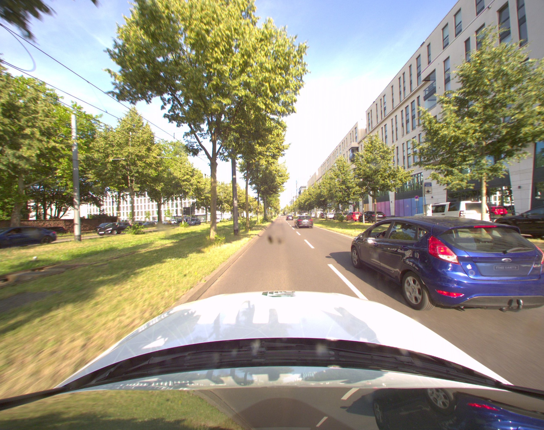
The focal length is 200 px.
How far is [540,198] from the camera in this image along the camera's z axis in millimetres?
18307

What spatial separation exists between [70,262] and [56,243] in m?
10.3

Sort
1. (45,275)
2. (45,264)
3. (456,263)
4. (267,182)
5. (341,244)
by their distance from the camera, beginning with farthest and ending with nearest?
(267,182) → (341,244) → (45,264) → (45,275) → (456,263)

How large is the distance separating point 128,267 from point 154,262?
2.38ft

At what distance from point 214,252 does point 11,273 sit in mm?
5820

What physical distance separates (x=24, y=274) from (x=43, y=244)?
35.2 ft

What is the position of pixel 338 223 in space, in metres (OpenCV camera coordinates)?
(8.34, 1.25, 27.15)

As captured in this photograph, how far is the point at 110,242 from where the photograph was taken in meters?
13.7

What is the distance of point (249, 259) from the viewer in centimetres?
707

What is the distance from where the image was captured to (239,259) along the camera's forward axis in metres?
7.10

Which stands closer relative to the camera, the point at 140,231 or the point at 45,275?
the point at 45,275

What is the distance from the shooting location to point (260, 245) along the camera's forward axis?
10299 mm

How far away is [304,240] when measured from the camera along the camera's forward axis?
38.6 ft

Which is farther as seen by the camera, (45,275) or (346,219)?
(346,219)

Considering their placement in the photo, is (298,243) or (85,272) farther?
(298,243)

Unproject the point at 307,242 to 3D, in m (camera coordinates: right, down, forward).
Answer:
(1.68, 1.51, 10.85)

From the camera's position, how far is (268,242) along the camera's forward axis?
1114 cm

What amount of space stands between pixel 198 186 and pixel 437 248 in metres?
30.5

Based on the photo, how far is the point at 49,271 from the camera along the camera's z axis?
5.86 metres

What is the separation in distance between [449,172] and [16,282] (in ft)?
52.1

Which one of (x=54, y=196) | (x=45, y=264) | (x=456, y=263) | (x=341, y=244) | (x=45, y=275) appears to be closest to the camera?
(x=456, y=263)

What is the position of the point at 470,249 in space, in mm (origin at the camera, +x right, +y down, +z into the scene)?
(2373, 432, 2487)

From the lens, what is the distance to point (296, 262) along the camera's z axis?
21.1 feet
